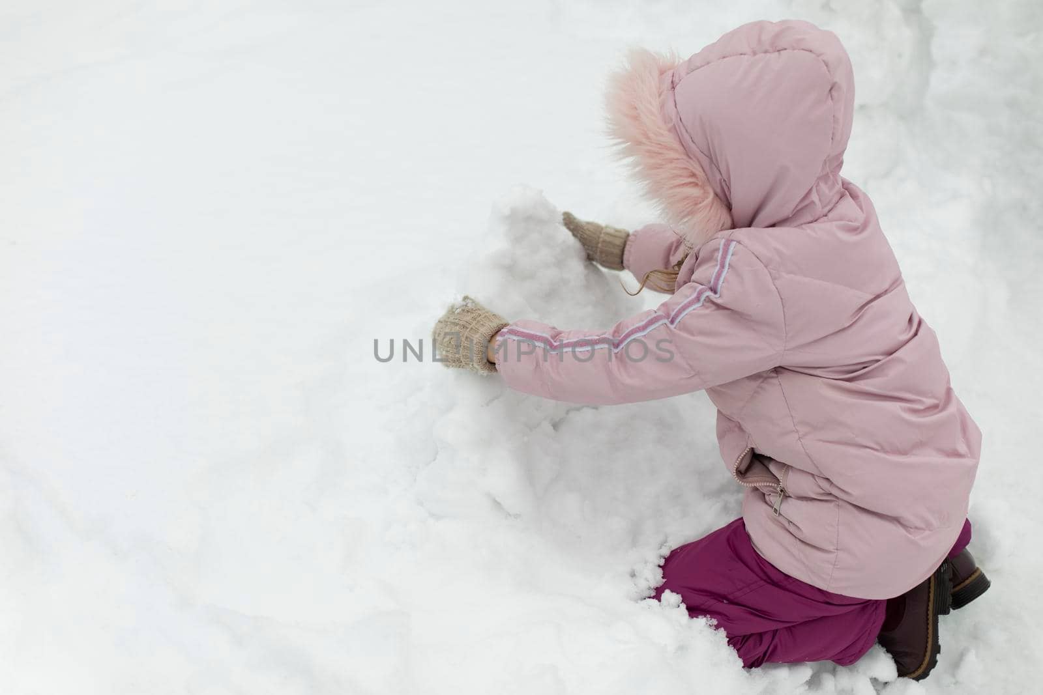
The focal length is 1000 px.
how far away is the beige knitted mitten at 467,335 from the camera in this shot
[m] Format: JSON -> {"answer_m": 1.22}
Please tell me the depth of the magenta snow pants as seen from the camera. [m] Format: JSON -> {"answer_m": 1.25}
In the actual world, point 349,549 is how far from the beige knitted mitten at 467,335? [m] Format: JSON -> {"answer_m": 0.30}
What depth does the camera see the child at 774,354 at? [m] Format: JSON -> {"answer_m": 1.11}
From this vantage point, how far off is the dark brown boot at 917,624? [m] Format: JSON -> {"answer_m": 1.30}
